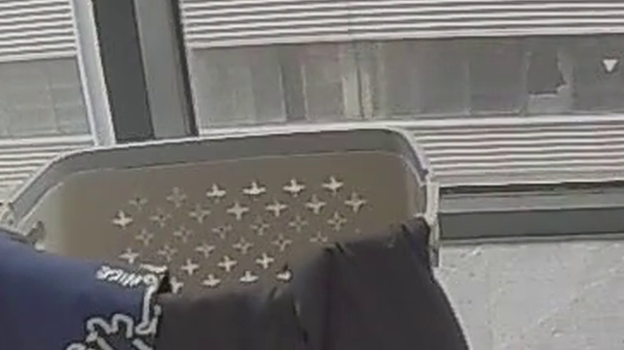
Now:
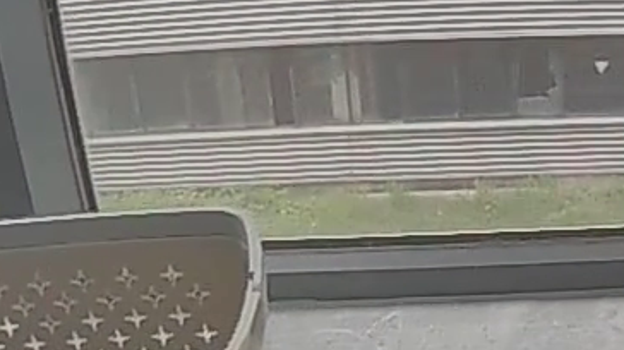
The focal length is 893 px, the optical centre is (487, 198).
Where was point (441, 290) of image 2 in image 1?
[518, 232]
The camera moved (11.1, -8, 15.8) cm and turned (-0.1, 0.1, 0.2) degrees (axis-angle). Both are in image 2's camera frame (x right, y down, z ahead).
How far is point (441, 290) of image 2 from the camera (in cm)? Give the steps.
Same point in image 1: (518, 232)
Lens distortion: small
Without the rotation = (518, 232) rotated by (0.1, -0.1, -0.2) degrees = (517, 230)
Disparity in x = 517 − 441 = 76 px
Pixels from centre = 517 − 487 = 30 px
Depth = (focal length × move right − pixels from centre × move ahead) ÷ disparity = (893 × 11.1 − 30 × 15.8) ÷ 76 = (9912.3 − 474) ÷ 76 = 9438.3 ÷ 76 = 124.2 cm
